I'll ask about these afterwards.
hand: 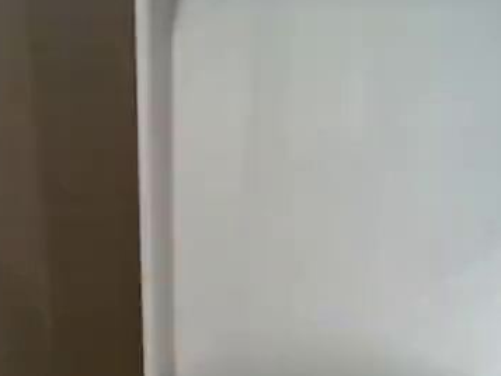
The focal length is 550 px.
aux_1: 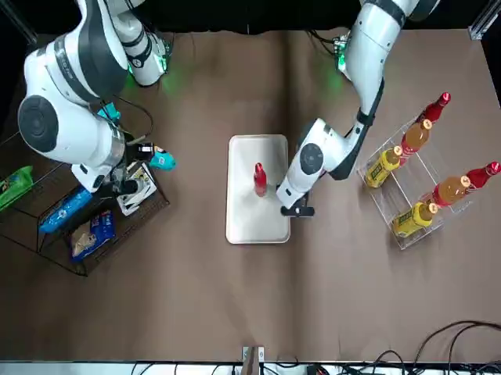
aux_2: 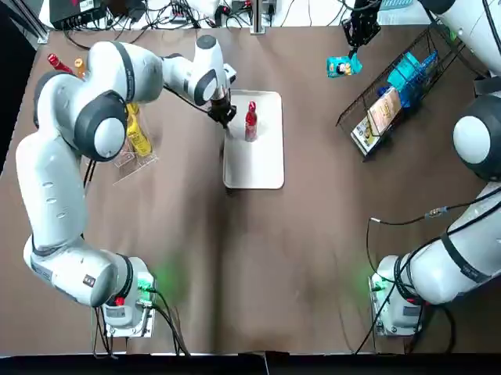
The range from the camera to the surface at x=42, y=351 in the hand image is 16.1 centimeters.
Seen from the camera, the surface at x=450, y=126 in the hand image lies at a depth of 16.1 centimeters.
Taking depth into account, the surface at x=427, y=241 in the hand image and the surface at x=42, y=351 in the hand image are 12.2 centimeters apart.
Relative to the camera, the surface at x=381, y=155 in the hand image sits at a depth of 15.9 centimeters.
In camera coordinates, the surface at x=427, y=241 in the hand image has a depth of 16.5 centimeters.
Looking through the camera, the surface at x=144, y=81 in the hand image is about 13.9 centimeters away.
